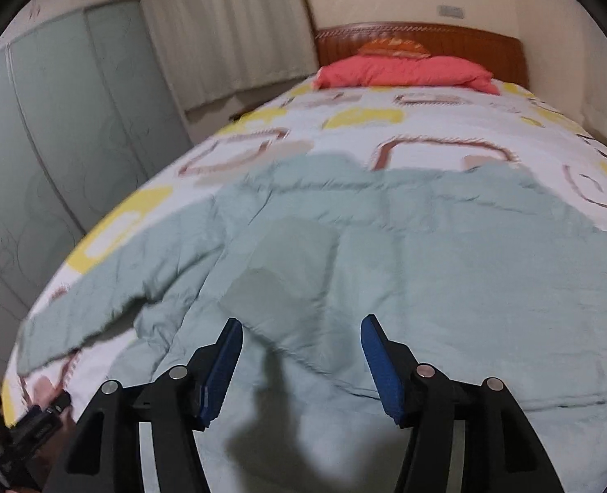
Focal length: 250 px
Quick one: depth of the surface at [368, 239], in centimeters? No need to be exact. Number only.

20

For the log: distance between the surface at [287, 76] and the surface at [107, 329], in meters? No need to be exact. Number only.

1.81

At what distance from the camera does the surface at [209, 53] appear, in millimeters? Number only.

1431

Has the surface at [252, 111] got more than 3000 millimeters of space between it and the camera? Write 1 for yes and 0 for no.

0

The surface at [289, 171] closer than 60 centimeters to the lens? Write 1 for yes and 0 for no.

1

